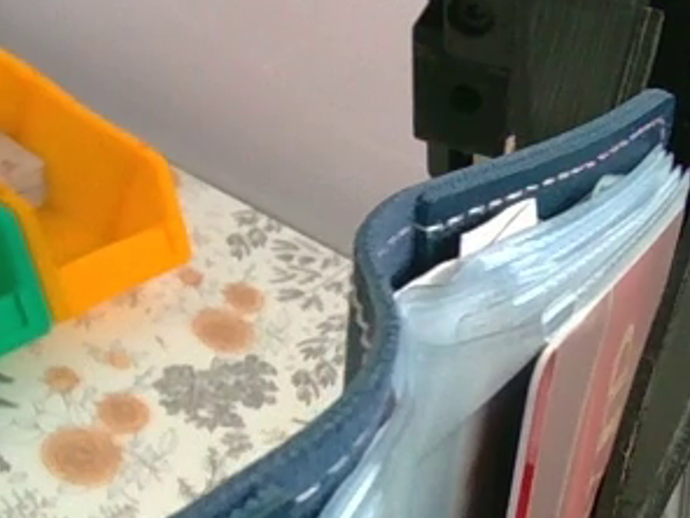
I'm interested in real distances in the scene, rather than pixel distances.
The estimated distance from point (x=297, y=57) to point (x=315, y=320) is 23 cm.
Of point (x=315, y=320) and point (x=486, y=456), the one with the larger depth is point (x=315, y=320).
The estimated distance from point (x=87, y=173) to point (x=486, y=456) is 62 cm.
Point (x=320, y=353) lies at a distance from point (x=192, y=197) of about 18 cm.
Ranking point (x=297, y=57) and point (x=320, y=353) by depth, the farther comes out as point (x=297, y=57).
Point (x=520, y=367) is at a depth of 9 cm.
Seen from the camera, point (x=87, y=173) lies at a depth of 68 cm.
